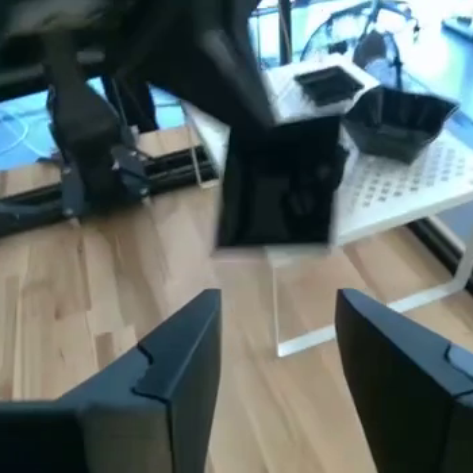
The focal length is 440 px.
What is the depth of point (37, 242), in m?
0.61
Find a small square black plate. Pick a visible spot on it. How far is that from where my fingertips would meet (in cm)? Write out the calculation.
Where the fingertips would meet: pixel (285, 304), depth ≈ 10.9 cm
Small square black plate: pixel (330, 85), depth ≈ 51.6 cm
Forward = object depth - fingertip depth = 51.6 - 10.9 = 40.7 cm
Right of the fingertips ≈ 9.3 cm
Down from the fingertips ≈ -18.9 cm
Total distance = √(forward² + right² + down²) = √(40.7² + 9.3² + (-18.9)²) = 45.8 cm
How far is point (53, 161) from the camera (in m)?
0.74
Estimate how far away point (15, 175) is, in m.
0.73
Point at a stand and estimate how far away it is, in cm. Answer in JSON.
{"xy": [470, 34], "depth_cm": 293.3}
